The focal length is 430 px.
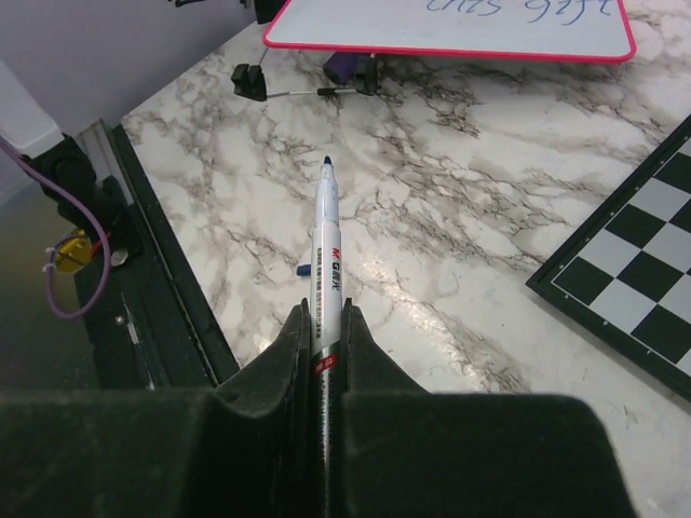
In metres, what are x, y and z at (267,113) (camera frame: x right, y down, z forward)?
(-0.125, -0.228, 0.653)

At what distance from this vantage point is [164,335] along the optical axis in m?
0.51

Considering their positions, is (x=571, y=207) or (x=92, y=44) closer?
(x=571, y=207)

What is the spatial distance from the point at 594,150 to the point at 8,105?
0.65m

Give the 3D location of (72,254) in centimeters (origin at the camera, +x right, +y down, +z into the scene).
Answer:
(-41.0, -1.1, 62.5)

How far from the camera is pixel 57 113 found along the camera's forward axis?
2.534 feet

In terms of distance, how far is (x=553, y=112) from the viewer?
48.5 cm

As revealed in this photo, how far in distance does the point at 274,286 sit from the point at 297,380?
0.41 meters

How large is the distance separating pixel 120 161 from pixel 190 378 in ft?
1.49

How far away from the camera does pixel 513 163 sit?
0.47m

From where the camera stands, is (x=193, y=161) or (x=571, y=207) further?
(x=193, y=161)

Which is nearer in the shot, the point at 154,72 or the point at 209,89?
the point at 209,89

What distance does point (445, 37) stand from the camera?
48.0 centimetres

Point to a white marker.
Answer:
[327,232]

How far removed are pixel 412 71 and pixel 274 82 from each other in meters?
0.23

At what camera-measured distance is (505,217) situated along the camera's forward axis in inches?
17.33

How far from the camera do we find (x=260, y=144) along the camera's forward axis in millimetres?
623

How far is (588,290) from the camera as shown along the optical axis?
0.36 meters
